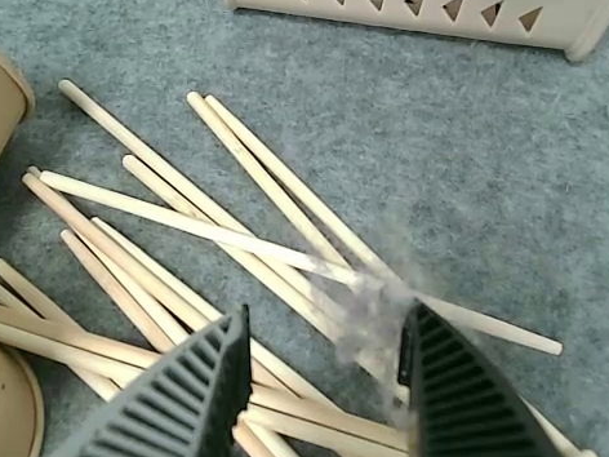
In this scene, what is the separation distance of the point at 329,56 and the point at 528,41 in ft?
0.291

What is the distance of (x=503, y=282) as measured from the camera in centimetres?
21.5

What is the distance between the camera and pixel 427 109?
249mm

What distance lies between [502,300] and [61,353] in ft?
0.504

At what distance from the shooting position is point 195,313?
0.668 ft

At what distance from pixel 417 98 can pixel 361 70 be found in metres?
0.028

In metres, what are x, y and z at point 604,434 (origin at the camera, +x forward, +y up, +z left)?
(0.192, -0.068, -0.099)

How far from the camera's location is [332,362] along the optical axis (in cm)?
20.1

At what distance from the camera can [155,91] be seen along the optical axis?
254 mm

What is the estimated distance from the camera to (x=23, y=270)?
21.8cm

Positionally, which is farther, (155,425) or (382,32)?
(382,32)

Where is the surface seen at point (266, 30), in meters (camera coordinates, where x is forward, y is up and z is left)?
(0.267, 0.089, 0.017)

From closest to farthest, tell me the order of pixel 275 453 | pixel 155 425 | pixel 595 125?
pixel 155 425, pixel 275 453, pixel 595 125

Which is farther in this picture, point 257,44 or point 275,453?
point 257,44

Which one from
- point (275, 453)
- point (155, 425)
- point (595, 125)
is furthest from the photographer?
point (595, 125)

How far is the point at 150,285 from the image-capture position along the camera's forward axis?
0.209m

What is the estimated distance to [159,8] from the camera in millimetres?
272

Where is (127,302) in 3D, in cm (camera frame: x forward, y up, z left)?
(20.7, -2.6, 6.3)

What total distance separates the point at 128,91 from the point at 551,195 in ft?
0.590

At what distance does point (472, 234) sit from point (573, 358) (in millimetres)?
56

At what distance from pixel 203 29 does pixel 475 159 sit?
133 millimetres

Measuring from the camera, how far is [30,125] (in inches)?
9.69
